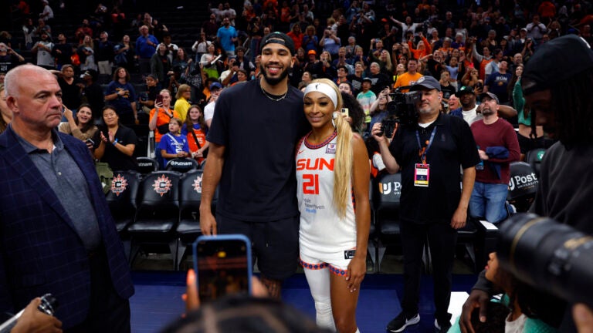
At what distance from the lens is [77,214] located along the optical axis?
6.53 ft

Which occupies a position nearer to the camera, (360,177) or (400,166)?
(360,177)

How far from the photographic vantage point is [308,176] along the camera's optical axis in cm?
251

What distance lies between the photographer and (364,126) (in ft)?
19.2

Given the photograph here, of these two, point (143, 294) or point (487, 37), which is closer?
point (143, 294)

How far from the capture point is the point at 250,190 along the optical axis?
2512mm

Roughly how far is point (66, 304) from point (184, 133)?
5.13 meters

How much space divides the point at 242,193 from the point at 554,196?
63.9 inches

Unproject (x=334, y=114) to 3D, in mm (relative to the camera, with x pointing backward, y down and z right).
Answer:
(-2586, -301, 221)

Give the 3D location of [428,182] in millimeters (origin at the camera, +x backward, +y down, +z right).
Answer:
(-3229, 114, 950)

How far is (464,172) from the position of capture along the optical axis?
10.7 ft

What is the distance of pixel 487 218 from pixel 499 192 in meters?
0.31

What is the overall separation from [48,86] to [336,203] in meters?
1.52

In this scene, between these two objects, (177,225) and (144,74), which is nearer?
(177,225)

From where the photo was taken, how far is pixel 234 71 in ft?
31.9

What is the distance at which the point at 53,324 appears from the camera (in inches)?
64.2

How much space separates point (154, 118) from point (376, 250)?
4682 millimetres

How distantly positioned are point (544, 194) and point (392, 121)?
208 centimetres

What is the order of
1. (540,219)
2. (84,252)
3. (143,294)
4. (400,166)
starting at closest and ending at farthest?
(540,219), (84,252), (400,166), (143,294)

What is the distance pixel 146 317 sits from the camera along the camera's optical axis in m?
3.79

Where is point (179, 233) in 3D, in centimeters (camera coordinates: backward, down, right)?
(-461, 69, -120)

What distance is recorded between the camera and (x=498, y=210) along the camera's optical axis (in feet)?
14.9

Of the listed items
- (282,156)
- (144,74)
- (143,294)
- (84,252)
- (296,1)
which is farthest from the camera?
(296,1)
